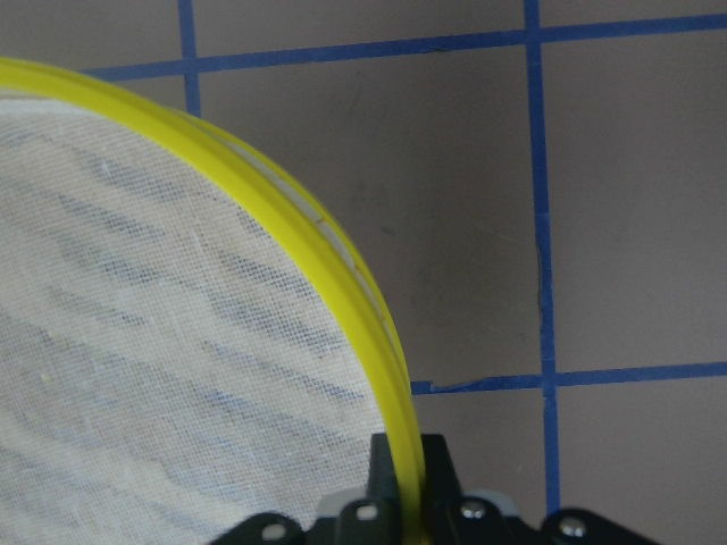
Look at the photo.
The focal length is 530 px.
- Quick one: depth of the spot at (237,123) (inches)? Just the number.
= 14.5
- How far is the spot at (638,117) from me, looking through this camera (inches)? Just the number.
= 14.1
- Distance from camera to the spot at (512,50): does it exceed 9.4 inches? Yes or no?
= yes
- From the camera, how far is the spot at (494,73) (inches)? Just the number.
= 14.2
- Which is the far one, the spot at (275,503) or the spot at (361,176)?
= spot at (361,176)
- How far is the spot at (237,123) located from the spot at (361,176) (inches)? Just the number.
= 3.7
